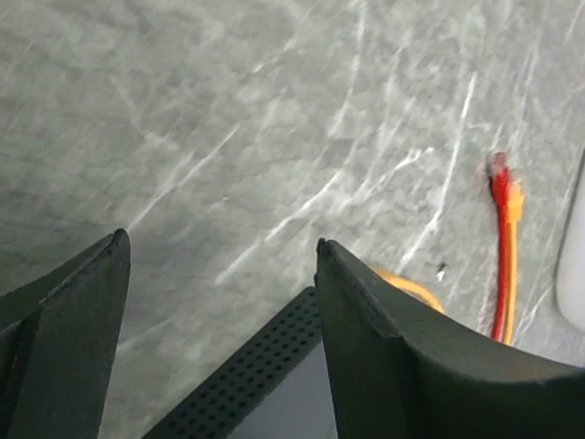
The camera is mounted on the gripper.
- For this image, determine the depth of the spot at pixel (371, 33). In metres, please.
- 0.244 m
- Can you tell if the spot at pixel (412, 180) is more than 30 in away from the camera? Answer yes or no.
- no
